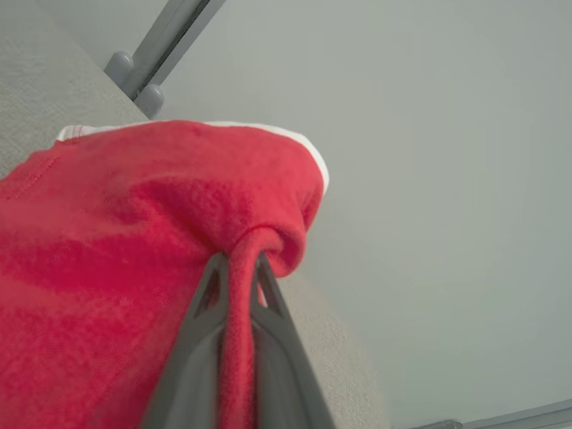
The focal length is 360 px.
What's the camera's distance to the surface at (466, 145)? 59.1 cm
Report the depth value at the surface at (408, 181). 63.1 cm
Estimate how far from the lens the surface at (501, 90) is. 54.8 cm
Could you work out the distance between the surface at (466, 145) and the surface at (513, 49)? 13.7 cm
Which one is closer up, the surface at (17, 164) or the surface at (437, 123)? the surface at (17, 164)
